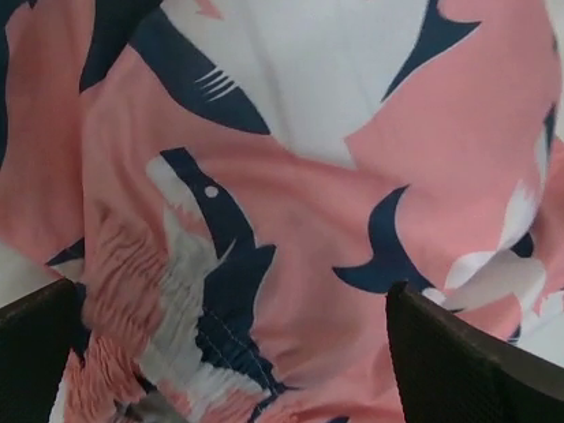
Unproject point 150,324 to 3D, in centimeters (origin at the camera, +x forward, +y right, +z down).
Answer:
(16.3, -4.1, 3.5)

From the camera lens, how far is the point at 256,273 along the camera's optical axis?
17.4 centimetres

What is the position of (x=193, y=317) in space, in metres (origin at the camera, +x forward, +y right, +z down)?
(0.167, -0.028, 0.034)

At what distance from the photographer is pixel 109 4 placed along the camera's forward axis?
0.167 metres

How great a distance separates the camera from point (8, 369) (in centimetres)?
10.1

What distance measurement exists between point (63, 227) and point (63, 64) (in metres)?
0.052

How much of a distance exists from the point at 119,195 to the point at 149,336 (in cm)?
4.5

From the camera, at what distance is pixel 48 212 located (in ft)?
0.559

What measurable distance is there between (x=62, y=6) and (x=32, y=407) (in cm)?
11.9

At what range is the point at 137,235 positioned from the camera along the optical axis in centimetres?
16.1

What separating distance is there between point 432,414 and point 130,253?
0.319 feet

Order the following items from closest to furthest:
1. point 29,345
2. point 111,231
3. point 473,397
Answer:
1. point 473,397
2. point 29,345
3. point 111,231

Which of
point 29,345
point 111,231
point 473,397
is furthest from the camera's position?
point 111,231

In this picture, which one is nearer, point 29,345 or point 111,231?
point 29,345

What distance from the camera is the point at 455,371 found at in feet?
0.320

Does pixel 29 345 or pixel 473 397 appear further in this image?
pixel 29 345

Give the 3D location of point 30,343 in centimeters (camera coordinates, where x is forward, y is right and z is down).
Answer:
(11.2, -5.5, 2.9)

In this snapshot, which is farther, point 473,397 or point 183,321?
point 183,321

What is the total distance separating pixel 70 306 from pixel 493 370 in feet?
0.349

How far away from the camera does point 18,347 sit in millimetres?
106

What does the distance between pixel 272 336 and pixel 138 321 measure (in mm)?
45

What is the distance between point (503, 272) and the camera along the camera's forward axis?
25.6cm

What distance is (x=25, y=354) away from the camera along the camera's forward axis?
0.358 feet
